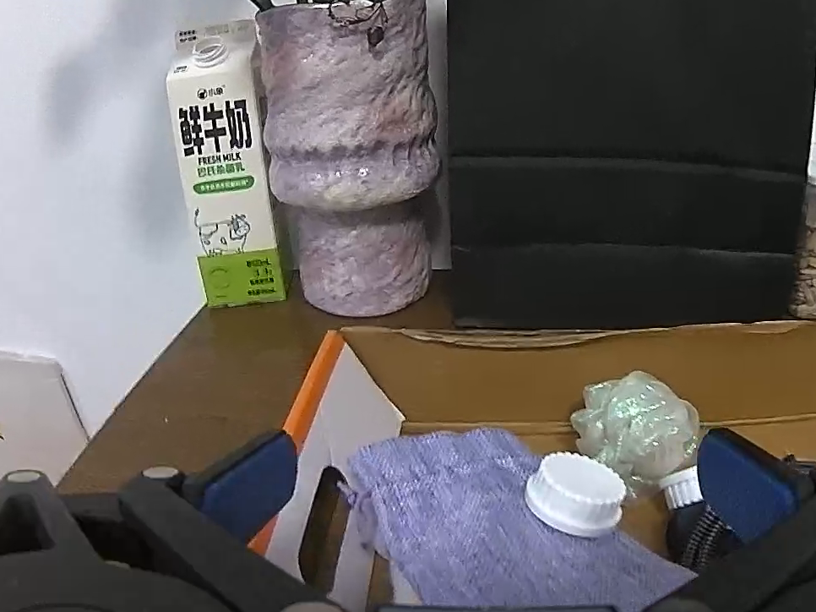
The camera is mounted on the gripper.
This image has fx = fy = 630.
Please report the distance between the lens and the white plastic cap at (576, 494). about 23.9cm
